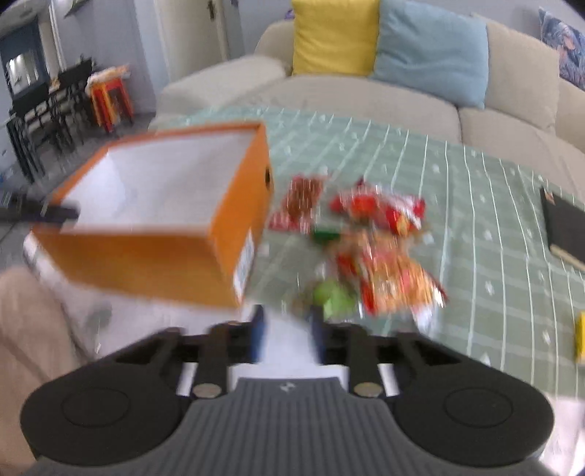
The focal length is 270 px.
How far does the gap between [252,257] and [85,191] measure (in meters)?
0.305

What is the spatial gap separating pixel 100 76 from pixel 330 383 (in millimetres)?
2690

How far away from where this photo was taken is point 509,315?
237 millimetres

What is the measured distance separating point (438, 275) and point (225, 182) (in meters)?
0.333

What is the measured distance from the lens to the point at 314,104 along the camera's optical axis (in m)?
0.689

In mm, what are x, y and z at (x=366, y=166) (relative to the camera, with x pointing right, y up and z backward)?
(136, 143, -460)

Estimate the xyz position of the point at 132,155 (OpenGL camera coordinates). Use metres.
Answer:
(-0.266, 0.156, -0.393)

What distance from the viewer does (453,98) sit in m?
0.713

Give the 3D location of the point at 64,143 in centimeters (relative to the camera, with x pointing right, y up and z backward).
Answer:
(-250.1, 115.0, -211.4)

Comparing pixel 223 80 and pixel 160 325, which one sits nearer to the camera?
pixel 160 325

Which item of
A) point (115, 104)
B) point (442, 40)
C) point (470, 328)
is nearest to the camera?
point (470, 328)

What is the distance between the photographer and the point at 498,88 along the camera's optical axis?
0.649m

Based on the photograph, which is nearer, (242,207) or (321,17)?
(242,207)

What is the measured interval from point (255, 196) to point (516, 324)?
347 mm

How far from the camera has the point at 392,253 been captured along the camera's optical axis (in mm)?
243

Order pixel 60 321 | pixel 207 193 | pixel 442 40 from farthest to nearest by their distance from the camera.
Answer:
pixel 442 40
pixel 207 193
pixel 60 321

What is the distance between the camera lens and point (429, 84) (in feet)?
2.415

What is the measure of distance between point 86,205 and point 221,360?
1.412 ft

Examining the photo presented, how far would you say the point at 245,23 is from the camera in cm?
125.2

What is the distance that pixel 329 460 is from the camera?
0.116 ft

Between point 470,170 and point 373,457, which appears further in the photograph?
point 470,170

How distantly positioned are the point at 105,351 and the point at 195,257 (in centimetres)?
17.9

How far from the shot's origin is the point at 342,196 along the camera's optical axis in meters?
0.329
